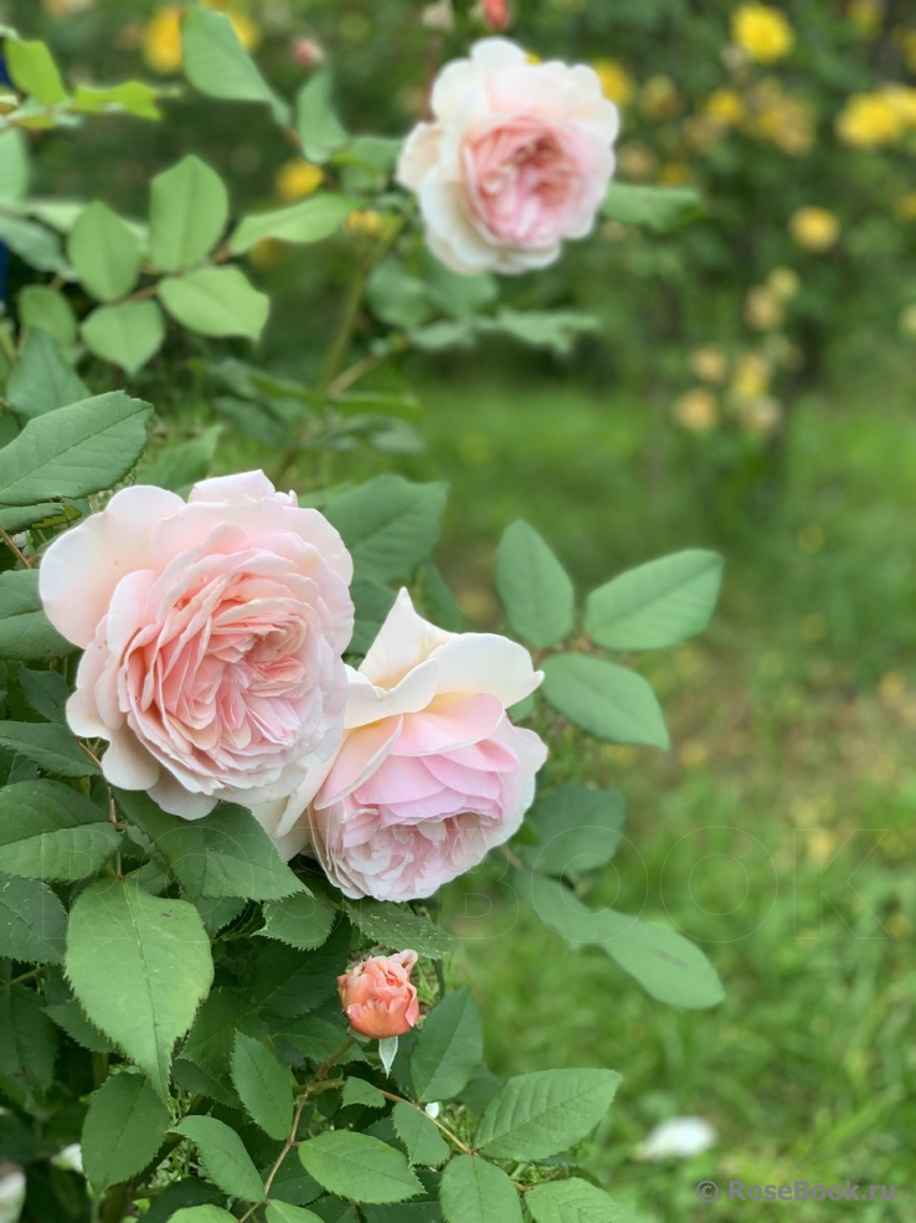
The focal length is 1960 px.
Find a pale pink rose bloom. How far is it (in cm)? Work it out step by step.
Location: (205, 638)
Opposite edges: (175, 494), (240, 800)
Apparent size = √((240 − 175)² + (800 − 494)²) = 313 px
Actual size ≈ 9.1 cm
Depth = focal length × actual size ÷ apparent size = 1960 × 9.1 ÷ 313 = 57.0 cm
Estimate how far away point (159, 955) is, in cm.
56.7
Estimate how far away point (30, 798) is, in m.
0.587
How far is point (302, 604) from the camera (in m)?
0.569
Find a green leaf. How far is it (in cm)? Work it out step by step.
Location: (139, 969)
Opposite edges: (114, 879), (164, 1098)
Apparent size = √((164 − 114)² + (1098 − 879)²) = 225 px
Actual size ≈ 6.4 cm
Depth = focal length × actual size ÷ apparent size = 1960 × 6.4 ÷ 225 = 55.8 cm
